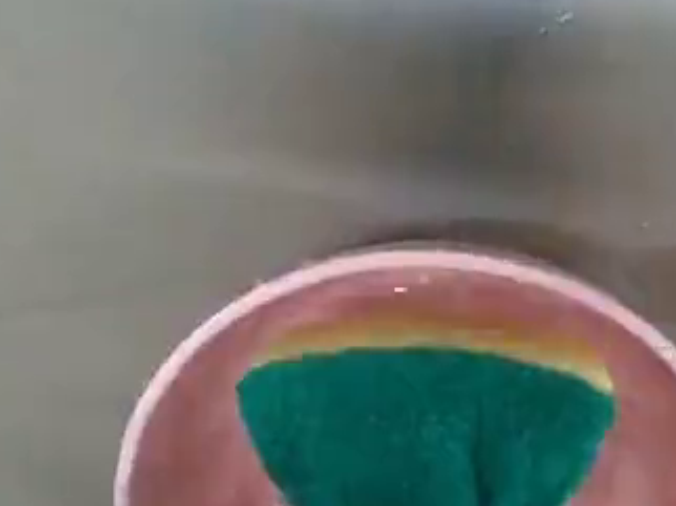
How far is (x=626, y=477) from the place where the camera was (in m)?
0.187

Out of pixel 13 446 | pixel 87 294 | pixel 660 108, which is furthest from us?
pixel 13 446

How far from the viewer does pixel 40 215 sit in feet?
0.720

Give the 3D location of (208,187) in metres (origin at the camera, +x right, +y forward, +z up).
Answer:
(-0.030, 0.208, 0.015)

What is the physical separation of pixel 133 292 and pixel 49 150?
0.039 metres

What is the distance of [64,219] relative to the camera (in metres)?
0.218

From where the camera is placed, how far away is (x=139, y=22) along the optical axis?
0.199 metres

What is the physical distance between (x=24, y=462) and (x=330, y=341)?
138mm

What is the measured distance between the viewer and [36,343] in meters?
0.232

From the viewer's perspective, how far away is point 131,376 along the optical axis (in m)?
0.230

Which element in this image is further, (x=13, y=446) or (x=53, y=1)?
(x=13, y=446)

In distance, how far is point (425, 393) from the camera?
139 millimetres

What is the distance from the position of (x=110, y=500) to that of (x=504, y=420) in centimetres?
15.1

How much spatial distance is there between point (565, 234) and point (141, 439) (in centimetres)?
10.8

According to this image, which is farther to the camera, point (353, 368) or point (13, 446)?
point (13, 446)

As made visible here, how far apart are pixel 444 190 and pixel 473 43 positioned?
3.4 centimetres

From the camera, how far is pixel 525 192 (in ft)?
0.632

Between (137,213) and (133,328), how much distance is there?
0.105ft

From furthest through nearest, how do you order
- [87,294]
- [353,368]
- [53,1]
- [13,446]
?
[13,446], [87,294], [53,1], [353,368]

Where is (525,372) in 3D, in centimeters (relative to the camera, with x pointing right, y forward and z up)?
(3.3, 14.0, -2.1)

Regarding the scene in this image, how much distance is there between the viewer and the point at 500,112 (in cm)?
18.8

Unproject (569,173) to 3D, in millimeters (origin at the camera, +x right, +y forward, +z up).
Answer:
(55, 189, 19)

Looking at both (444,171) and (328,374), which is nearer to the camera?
(328,374)
